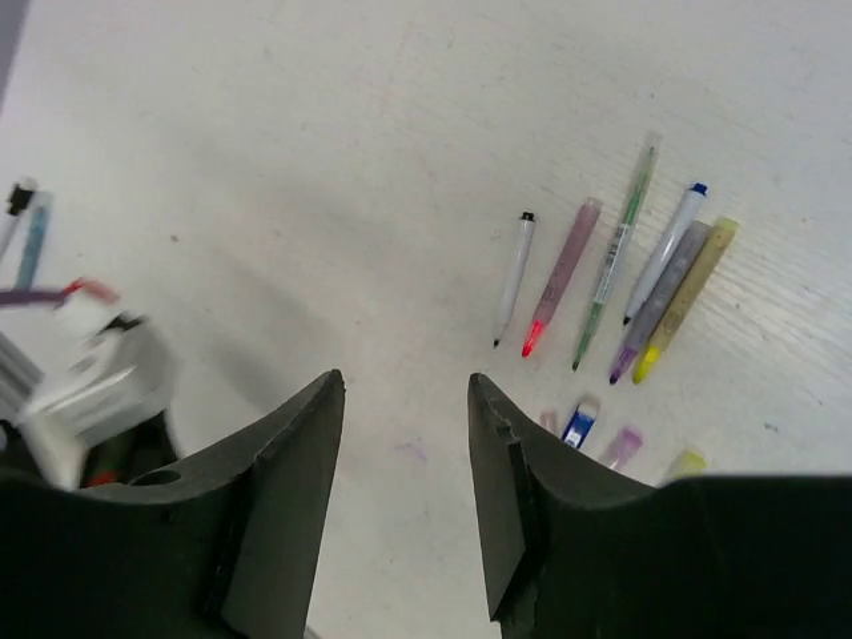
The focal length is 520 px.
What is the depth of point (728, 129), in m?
0.286
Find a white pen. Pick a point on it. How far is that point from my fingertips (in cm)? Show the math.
Where the fingertips would meet: pixel (404, 385), depth ≈ 14.9 cm
White pen: pixel (694, 199), depth ≈ 29.1 cm
Forward = object depth − fingertip depth = 29.1 − 14.9 = 14.2 cm
Right of the fingertips ≈ 15.7 cm
Down from the fingertips ≈ -8.9 cm
Distance = √(forward² + right² + down²) = √(14.2² + 15.7² + (-8.9)²) = 23.0 cm
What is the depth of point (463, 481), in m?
0.366
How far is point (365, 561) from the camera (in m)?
0.402
